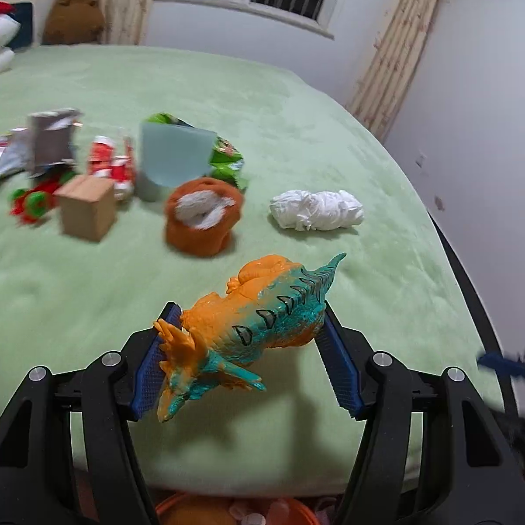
the white crumpled tissue grip opening:
34 millimeters.
proximity winner the white crumpled tissue vs the cardboard box:
The cardboard box.
shallower of the green bed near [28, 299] and the pale blue cup:
The green bed.
more distant of the red wrapper near [111, 162] / the silver wrapper near [50, 142]:
The red wrapper.
the silver wrapper near [50, 142]–the pale blue cup near [172, 160] distance:
107 millimeters.
